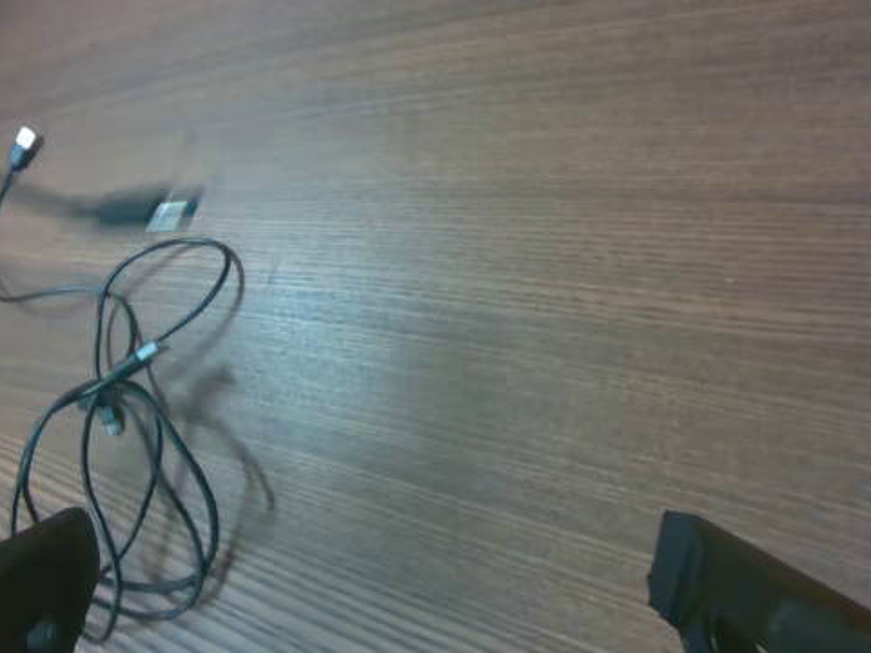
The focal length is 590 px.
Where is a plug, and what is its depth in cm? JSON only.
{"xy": [29, 142], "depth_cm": 47.6}
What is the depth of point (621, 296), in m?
0.233
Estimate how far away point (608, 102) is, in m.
0.257
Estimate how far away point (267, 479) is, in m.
0.285
